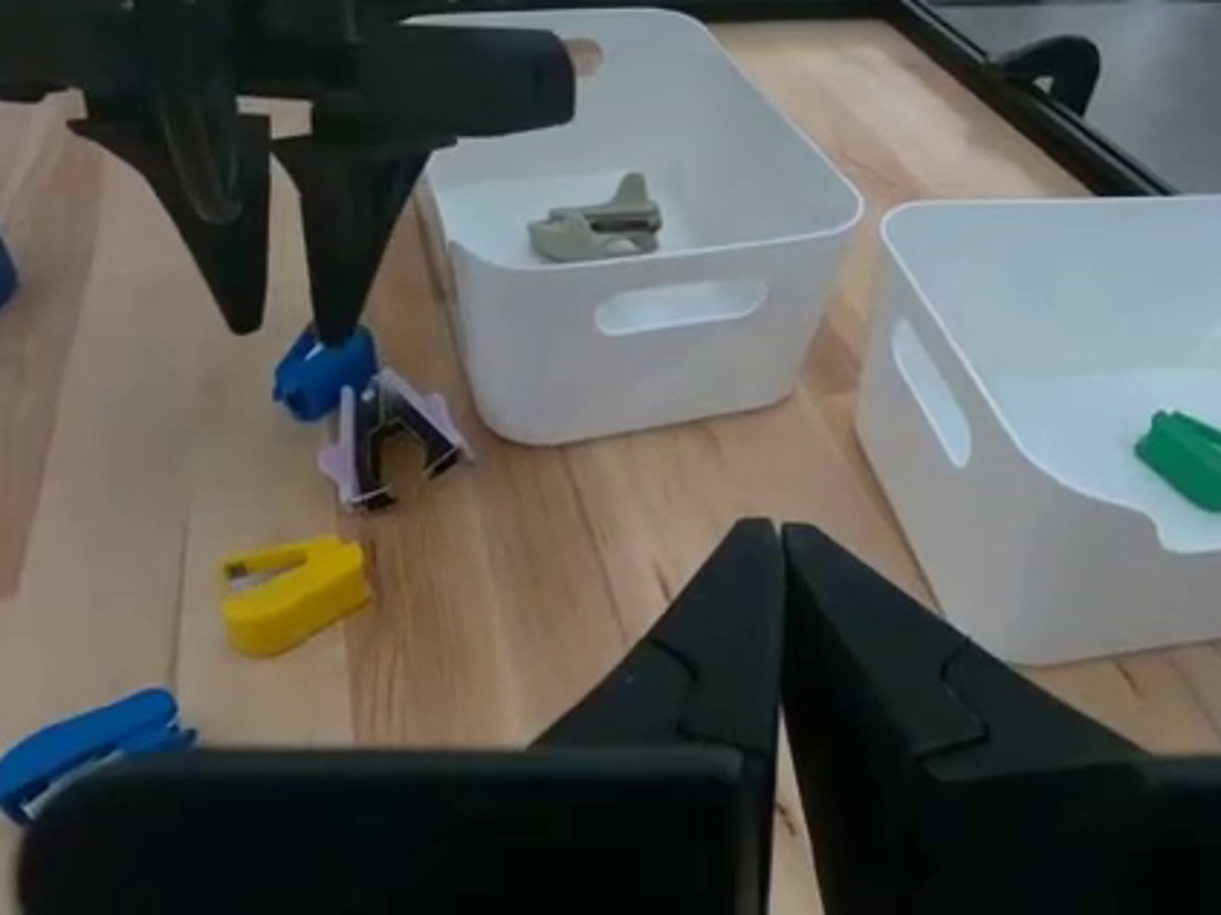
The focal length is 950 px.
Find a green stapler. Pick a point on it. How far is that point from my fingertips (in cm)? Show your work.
Where the fingertips would meet: pixel (783, 564), depth ≈ 10.9 cm
Green stapler: pixel (1199, 461), depth ≈ 33.3 cm
Ahead = object depth − fingertip depth = 33.3 − 10.9 = 22.4 cm
Right of the fingertips ≈ 16.9 cm
Down from the fingertips ≈ 0.2 cm
Straight-line distance = √(ahead² + right² + down²) = √(22.4² + 16.9² + 0.2²) = 28.1 cm
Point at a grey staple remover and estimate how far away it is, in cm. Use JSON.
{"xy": [597, 224], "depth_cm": 40.2}
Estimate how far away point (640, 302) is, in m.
0.313
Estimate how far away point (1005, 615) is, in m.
0.269
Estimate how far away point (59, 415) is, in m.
0.321
